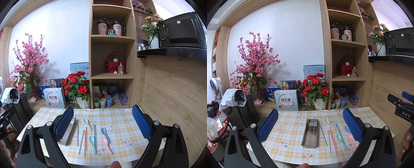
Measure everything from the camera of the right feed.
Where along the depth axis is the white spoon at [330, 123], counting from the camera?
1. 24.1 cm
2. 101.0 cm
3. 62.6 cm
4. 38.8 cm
3
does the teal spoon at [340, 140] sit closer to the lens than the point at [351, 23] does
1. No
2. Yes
2
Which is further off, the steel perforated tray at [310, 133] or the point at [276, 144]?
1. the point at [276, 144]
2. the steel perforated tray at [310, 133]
2
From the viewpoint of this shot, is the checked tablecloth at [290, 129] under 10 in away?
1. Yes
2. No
2
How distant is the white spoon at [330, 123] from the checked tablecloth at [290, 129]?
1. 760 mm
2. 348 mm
2
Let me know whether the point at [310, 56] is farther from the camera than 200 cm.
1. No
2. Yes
1
